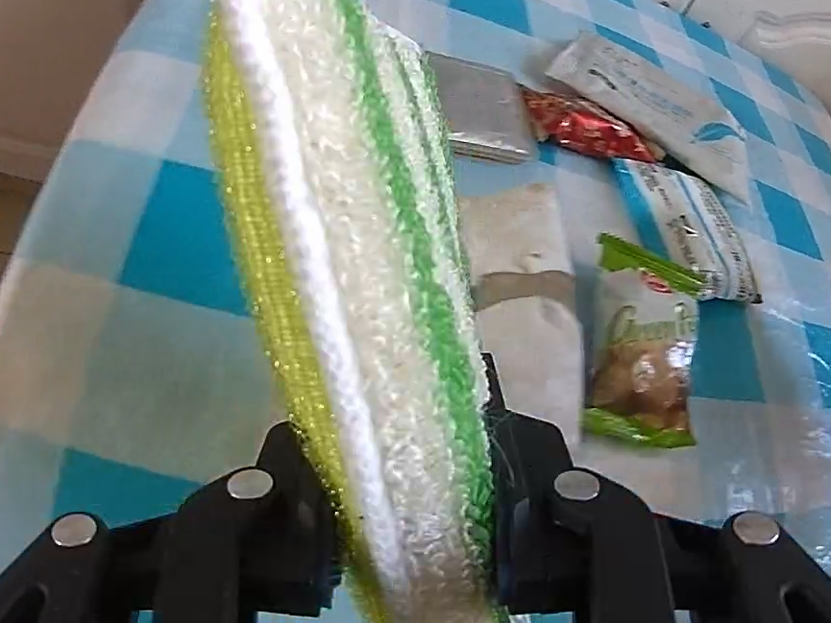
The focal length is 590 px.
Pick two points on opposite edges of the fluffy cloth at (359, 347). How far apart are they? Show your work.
Physical size ≈ 3.1 cm
Edges: (271, 366), (473, 323)
Apparent size = √((473 − 271)² + (366 − 323)²) = 207 px
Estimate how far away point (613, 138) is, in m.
0.29
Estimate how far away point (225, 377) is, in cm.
16.9
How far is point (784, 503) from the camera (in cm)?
20.9
